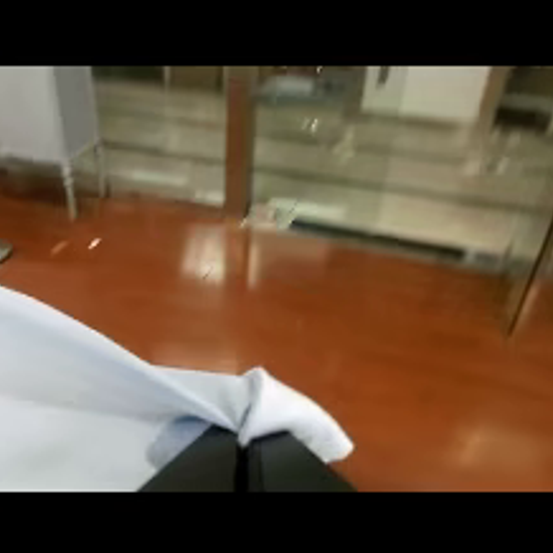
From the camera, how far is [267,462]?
0.148 m

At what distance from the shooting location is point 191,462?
0.470 ft

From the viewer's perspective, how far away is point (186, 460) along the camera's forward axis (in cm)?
14.5

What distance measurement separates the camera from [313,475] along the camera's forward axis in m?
0.137
